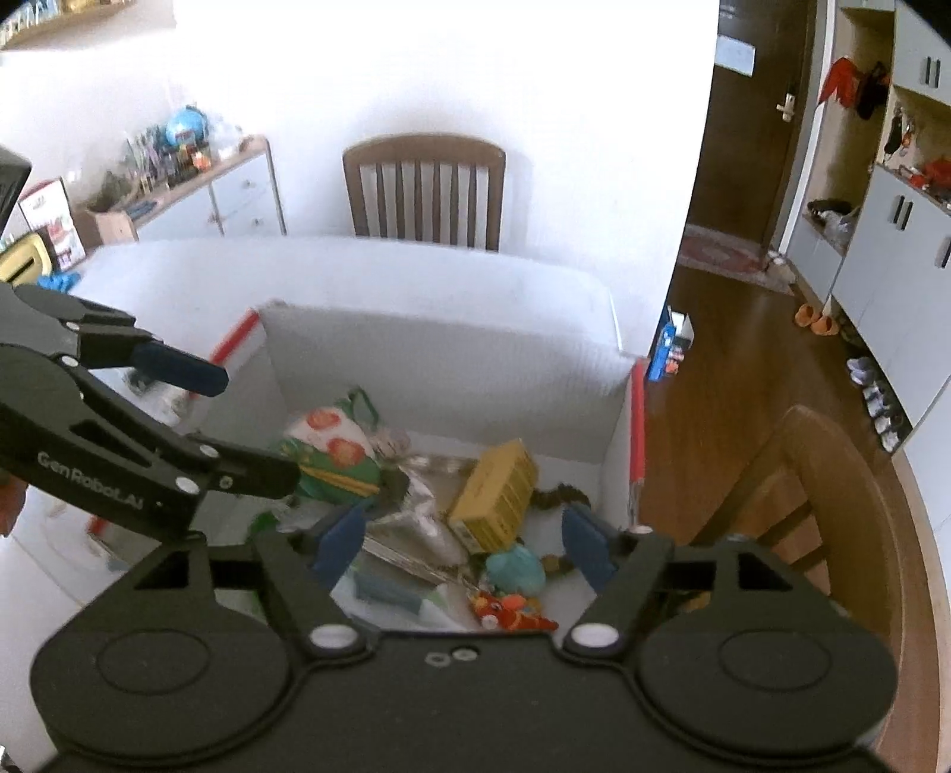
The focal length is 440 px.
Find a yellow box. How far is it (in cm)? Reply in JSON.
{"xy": [487, 514], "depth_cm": 24.3}
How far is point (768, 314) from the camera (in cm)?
185.1
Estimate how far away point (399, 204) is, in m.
1.176
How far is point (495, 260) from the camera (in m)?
0.556
